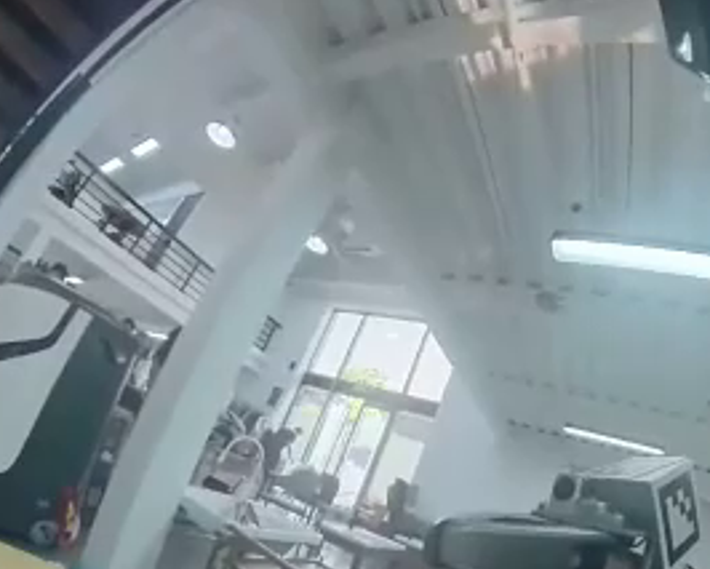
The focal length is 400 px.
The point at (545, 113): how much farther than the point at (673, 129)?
About 1.0 feet further away.
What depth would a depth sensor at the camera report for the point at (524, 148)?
The depth is 6.6 feet.
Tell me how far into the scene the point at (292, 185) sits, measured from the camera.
Roughly 6.5 feet.
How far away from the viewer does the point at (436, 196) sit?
Depth: 8.6 feet.
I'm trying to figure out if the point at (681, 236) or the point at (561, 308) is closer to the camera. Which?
Going with the point at (681, 236).
